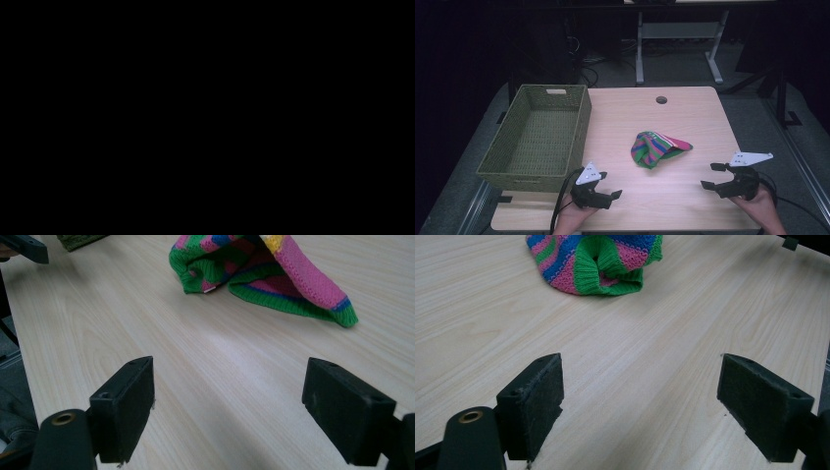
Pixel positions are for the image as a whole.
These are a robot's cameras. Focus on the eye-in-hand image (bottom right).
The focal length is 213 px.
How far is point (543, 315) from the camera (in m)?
0.189
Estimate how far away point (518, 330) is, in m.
0.176
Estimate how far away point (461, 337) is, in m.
0.165
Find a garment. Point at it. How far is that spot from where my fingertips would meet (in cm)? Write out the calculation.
Where the fingertips would meet: at (641, 364), depth: about 11.2 cm
Garment: at (596, 261), depth: about 20.5 cm
Forward = object depth - fingertip depth = 20.5 - 11.2 = 9.3 cm
Right of the fingertips: about -3.5 cm
Down from the fingertips: about -9.4 cm
Total distance = sqrt(forward^2 + right^2 + down^2) = sqrt(9.3^2 + (-3.5)^2 + (-9.4)^2) = 13.7 cm
